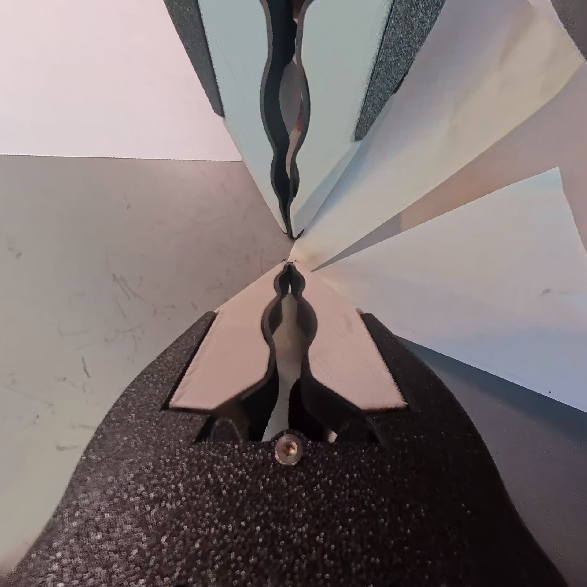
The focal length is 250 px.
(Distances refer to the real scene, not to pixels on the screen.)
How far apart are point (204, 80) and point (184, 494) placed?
132 mm

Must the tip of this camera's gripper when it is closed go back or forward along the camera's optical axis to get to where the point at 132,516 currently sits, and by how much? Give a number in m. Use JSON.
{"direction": "back", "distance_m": 0.110}

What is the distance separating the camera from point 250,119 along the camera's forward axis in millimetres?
102

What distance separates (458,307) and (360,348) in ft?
0.297

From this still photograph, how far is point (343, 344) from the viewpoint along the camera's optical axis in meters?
0.083

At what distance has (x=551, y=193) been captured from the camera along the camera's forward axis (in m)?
0.140

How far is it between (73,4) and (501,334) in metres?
0.365

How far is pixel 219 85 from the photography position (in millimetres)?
96

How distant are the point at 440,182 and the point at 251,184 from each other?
11.6 centimetres

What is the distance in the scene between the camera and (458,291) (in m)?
0.140

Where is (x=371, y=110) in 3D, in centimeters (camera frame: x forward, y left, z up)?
(8.6, -2.7, 6.4)

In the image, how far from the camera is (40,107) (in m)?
0.179

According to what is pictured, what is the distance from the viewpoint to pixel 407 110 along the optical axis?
15.2cm

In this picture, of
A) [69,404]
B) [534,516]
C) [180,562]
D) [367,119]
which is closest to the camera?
[180,562]

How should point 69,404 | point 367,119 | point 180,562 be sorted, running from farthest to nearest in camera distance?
1. point 69,404
2. point 367,119
3. point 180,562

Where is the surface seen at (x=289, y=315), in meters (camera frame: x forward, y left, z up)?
(0.152, 0.003, -0.014)

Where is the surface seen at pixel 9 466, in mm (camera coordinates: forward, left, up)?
(162, 187, -114)

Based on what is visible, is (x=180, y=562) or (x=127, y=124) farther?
(x=127, y=124)

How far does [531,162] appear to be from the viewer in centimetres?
14.3

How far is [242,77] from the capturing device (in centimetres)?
9.2

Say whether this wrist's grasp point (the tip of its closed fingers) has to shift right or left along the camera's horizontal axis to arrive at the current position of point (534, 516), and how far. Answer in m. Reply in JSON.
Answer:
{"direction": "right", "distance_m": 0.127}

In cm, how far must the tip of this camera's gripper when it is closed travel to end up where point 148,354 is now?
10.8

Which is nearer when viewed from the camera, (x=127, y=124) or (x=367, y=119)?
(x=367, y=119)

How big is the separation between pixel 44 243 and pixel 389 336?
22.9cm

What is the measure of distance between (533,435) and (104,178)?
30.7cm

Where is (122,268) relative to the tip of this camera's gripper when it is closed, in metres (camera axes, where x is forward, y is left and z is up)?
(0.012, 0.115, 0.002)

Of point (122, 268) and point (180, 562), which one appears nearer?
point (180, 562)
